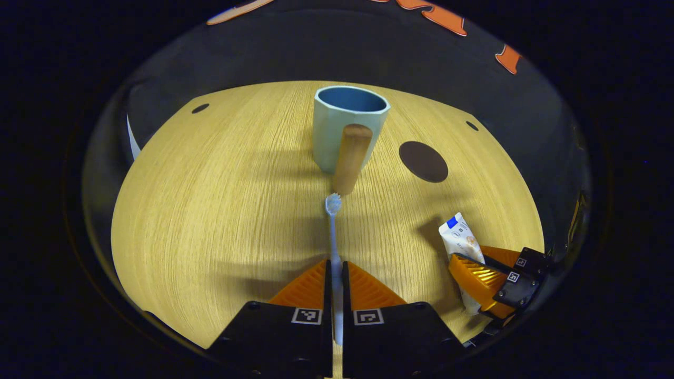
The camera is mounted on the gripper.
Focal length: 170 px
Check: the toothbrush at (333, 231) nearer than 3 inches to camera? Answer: No
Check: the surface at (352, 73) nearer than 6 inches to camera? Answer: No
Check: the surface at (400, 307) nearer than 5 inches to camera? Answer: Yes
